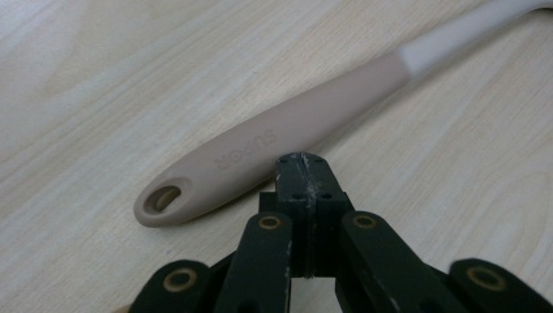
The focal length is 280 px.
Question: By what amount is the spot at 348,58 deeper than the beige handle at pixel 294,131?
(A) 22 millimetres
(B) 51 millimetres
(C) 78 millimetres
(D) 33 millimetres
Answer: (D)

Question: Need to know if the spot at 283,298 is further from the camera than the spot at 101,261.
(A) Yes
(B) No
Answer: (B)

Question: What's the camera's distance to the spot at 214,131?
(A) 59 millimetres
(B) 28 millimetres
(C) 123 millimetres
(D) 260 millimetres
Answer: (C)

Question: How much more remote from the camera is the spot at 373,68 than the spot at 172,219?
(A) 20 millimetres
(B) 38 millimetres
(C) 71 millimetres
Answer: (A)

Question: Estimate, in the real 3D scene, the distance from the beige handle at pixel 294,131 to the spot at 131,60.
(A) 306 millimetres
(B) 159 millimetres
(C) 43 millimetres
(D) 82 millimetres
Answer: (D)

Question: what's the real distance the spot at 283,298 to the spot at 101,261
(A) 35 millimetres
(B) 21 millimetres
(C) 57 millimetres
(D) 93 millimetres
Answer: (D)

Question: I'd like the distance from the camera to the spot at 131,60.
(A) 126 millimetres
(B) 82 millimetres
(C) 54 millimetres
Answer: (A)

